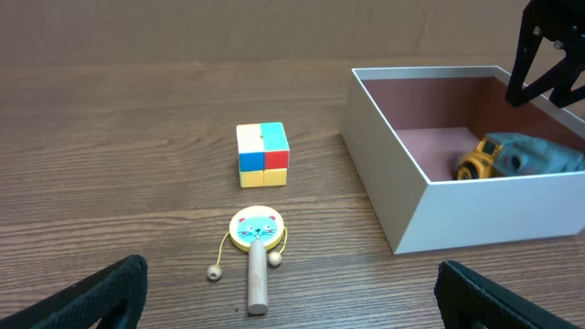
Q1. Does the cube at pixel [262, 143] come in wider than 1.4 inches?
(a) Yes
(b) No
A1. a

Q2. To reach the toy truck at pixel [510, 153] in this image, which way should the yellow cat-face rattle at pixel [257, 232] go vertically?
(a) down
(b) up
A2. b

Q3. Ignoring horizontal offset, is the cube at pixel [262, 143] down or up from the yellow cat-face rattle at pixel [257, 232] in the frame?
(a) up
(b) down
A3. a

Q4. Is the cube at pixel [262, 143] sitting left or right of the toy truck at pixel [510, 153] in the photo?
(a) left
(b) right
A4. a

Q5. Pick the toy truck at pixel [510, 153] as your reference: is the yellow cat-face rattle at pixel [257, 232] to the left or to the right in the frame?
(a) right
(b) left
A5. b

